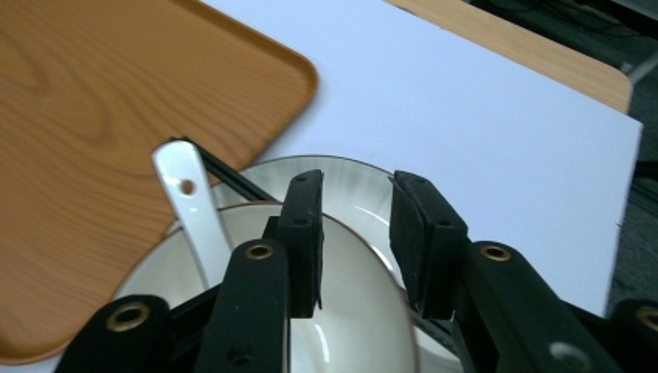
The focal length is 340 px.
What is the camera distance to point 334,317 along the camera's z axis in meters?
0.163

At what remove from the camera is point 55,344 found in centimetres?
17.3

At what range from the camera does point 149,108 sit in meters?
0.249

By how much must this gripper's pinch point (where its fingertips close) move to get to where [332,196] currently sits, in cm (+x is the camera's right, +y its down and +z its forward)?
(-0.6, 0.0, 10.4)

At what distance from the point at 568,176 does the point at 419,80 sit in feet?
0.454

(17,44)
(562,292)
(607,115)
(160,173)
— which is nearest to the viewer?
(160,173)

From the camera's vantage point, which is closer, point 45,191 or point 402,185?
point 402,185

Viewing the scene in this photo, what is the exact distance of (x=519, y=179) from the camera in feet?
0.820

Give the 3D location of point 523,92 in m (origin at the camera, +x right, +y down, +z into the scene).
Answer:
(0.171, -0.082, 0.293)

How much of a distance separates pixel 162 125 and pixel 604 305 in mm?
318

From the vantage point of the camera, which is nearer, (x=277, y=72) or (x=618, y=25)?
(x=277, y=72)

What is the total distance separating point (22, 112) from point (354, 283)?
263 mm

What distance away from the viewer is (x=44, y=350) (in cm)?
17.1

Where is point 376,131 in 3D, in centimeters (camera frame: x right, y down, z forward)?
(3.7, -4.2, 26.0)

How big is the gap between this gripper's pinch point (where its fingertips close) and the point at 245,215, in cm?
5.3

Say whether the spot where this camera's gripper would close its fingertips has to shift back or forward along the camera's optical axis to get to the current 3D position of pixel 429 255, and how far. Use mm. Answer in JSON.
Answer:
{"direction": "back", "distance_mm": 36}

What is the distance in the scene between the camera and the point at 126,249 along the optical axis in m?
0.200

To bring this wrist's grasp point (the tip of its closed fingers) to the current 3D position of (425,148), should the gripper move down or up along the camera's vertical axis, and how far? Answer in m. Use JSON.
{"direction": "up", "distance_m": 0.035}

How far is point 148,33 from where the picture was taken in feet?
0.938

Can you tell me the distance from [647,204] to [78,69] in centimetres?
139.0

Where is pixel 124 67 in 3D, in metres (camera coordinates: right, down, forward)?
(-0.162, -0.094, 0.266)

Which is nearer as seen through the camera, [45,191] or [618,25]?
[45,191]

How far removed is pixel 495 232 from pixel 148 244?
8.79 inches

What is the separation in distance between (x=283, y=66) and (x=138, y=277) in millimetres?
207

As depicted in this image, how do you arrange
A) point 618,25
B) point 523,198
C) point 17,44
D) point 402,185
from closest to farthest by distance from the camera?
1. point 402,185
2. point 523,198
3. point 17,44
4. point 618,25

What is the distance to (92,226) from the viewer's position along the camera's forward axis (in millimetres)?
204

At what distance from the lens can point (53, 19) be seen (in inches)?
11.17
